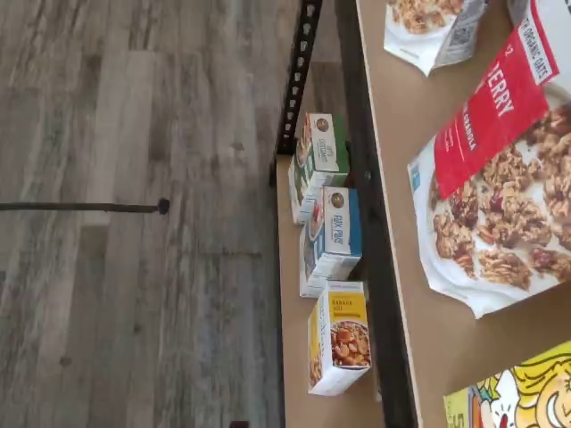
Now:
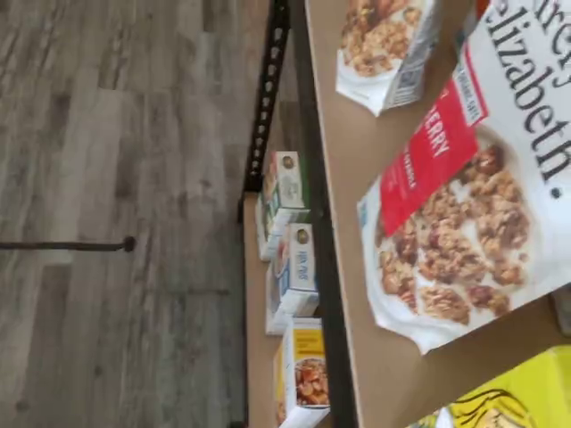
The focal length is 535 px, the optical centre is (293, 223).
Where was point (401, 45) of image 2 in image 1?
[455, 1]
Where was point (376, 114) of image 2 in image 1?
[425, 73]
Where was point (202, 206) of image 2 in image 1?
[235, 169]
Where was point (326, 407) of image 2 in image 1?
[363, 367]
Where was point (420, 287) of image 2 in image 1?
[479, 251]
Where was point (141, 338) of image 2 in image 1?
[177, 298]
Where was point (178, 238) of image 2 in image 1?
[211, 201]
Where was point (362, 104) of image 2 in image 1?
[411, 63]
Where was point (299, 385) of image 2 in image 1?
[335, 346]
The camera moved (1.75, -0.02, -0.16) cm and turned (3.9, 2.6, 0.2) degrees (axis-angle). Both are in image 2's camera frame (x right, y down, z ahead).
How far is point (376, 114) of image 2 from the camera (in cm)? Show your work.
Same point in image 1: (425, 73)
Lens distortion: small
Without the rotation = (425, 73) rotated by (-3.9, -2.6, -0.2) degrees = (397, 112)
Parallax in x = 397 - 376 = 21 px
Pixels from centre = 397 - 293 = 104 px
Depth = (focal length * move right - pixels from centre * move ahead) / parallax = (535 * 1.75 - 104 * (-0.16)) / 21 = (936.25 - (-16.64)) / 21 = 952.89 / 21 = 45.4 cm
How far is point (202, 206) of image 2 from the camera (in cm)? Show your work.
Same point in image 1: (235, 169)
Lens distortion: small
Without the rotation = (235, 169) rotated by (-3.9, -2.6, -0.2) degrees = (210, 206)
Parallax in x = 210 - 202 = 8 px, too small to triangulate
Depth by eye ~ 124.2 cm
